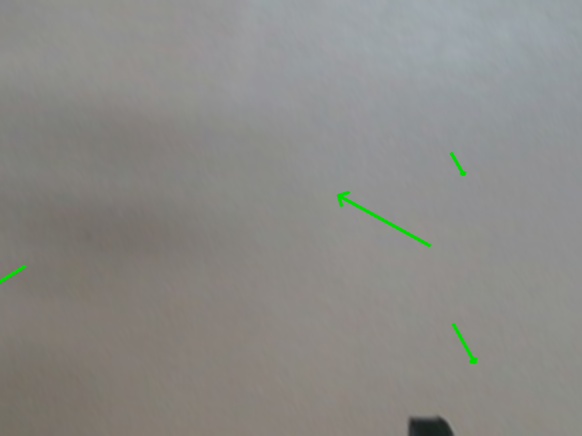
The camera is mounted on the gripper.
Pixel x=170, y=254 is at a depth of 604 millimeters.
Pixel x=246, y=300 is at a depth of 615 millimeters.
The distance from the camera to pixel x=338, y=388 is 635 millimeters.
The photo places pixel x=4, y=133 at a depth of 577 millimeters.
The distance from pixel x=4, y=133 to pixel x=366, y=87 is 289 millimeters.
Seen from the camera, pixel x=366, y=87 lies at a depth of 576 millimeters.
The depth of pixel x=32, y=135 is 578 millimeters.
